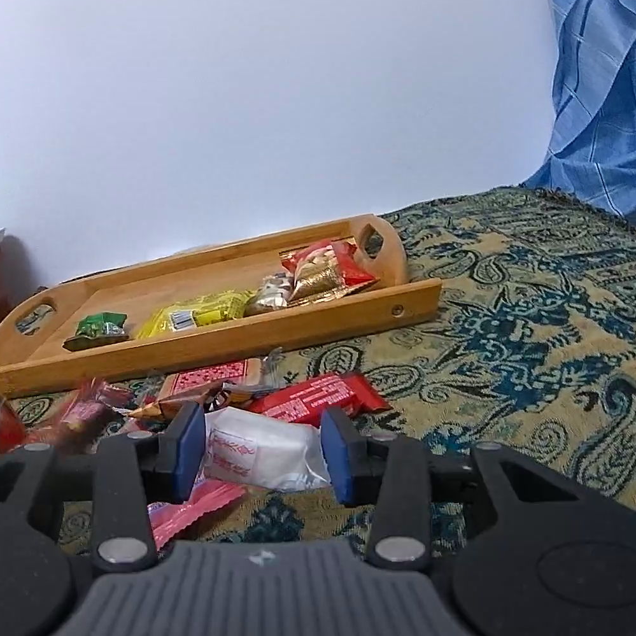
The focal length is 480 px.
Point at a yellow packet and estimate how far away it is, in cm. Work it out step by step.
Pixel: (211, 309)
Edge pixels: (142, 325), (247, 300)
Apparent span = √((247 - 142)² + (325 - 300)²) = 108 px
Actual span ≈ 8.1 cm
Depth = focal length · actual span / apparent span = 480 · 8.1 / 108 = 36.0 cm
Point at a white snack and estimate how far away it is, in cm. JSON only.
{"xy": [253, 449], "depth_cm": 13.2}
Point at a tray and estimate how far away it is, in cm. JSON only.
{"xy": [349, 314], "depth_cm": 29.7}
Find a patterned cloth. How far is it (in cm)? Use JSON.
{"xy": [603, 349], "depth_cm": 21.9}
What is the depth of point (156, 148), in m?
0.723
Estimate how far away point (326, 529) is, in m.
0.173
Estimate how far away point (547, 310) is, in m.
0.276
